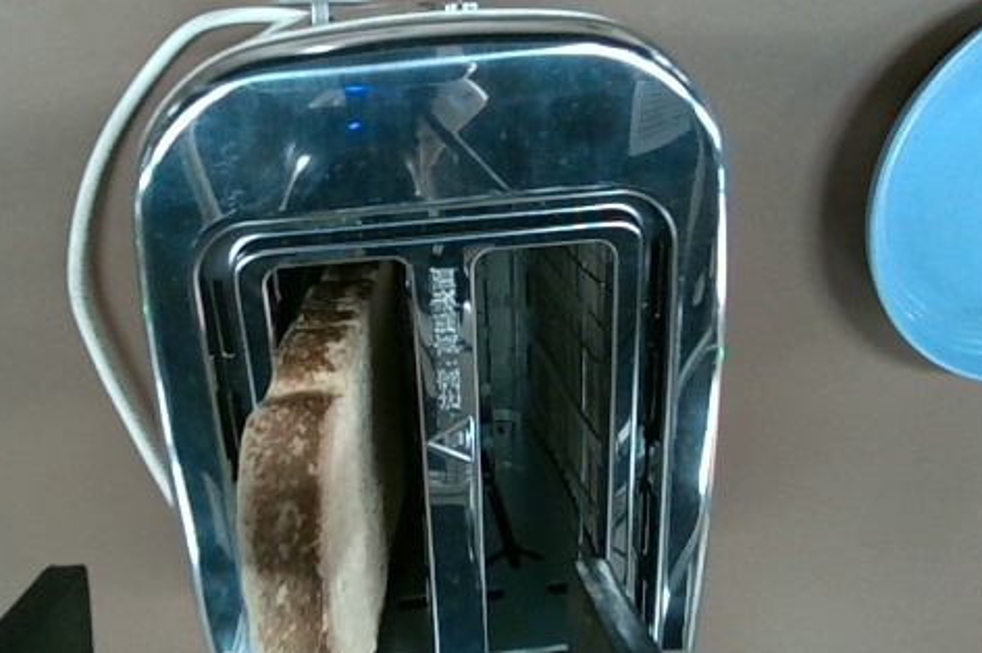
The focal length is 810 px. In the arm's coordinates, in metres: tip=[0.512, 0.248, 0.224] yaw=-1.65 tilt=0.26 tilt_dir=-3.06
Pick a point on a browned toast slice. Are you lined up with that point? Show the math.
Browned toast slice: pixel (325, 491)
Where the gripper would land: (335, 538)
Error right in the image ≈ -0.002 m
Error up in the image ≈ 0.010 m
Image right, in the arm's axes = (cos(yaw), sin(yaw)) = (cos(-1.65), sin(-1.65)) = (-0.079, -0.997)
Image up, in the arm's axes = (-sin(yaw), cos(yaw)) = (0.997, -0.079)
Move = error right × image right + error up × image up = -0.002 × (-0.079, -0.997) + 0.010 × (0.997, -0.079) = (0.010, 0.001) m
Goal = tip + move = (0.512, 0.248) + (0.010, 0.001) = (0.522, 0.249) m
Length of the move = √(0.010² + 0.001²) = 0.010 m
Lined up (within 0.02 m)? 0.010 < 0.02, so yes
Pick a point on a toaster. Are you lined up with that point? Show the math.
Toaster: pixel (402, 121)
Where the gripper would land: (335, 538)
Error right in the image ≈ 0.019 m
Error up in the image ≈ 0.084 m
Image right, in the arm's axes = (cos(yaw), sin(yaw)) = (cos(-1.65), sin(-1.65)) = (-0.079, -0.997)
Image up, in the arm's axes = (-sin(yaw), cos(yaw)) = (0.997, -0.079)
Move = error right × image right + error up × image up = 0.019 × (-0.079, -0.997) + 0.084 × (0.997, -0.079) = (0.082, -0.026) m
Goal = tip + move = (0.512, 0.248) + (0.082, -0.026) = (0.594, 0.222) m
Length of the move = √(0.082² + (-0.026)²) = 0.086 m
Lined up (within 0.02 m)? 0.086 ≥ 0.02, so no
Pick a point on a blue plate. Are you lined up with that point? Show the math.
Blue plate: pixel (964, 231)
Where the gripper would land: (335, 538)
Error right in the image ≈ 0.307 m
Error up in the image ≈ -0.007 m (measured in the arm's xy plane; from this camera angle, the point appears above the landing spot)
Image right, in the arm's axes = (cos(yaw), sin(yaw)) = (cos(-1.65), sin(-1.65)) = (-0.079, -0.997)
Image up, in the arm's axes = (-sin(yaw), cos(yaw)) = (0.997, -0.079)
Move = error right × image right + error up × image up = 0.307 × (-0.079, -0.997) + (-0.007) × (0.997, -0.079) = (-0.031, -0.306) m
Goal = tip + move = (0.512, 0.248) + (-0.031, -0.306) = (0.481, -0.058) m
Length of the move = √((-0.031)² + (-0.306)²) = 0.308 m
Lined up (within 0.02 m)? 0.308 ≥ 0.02, so no
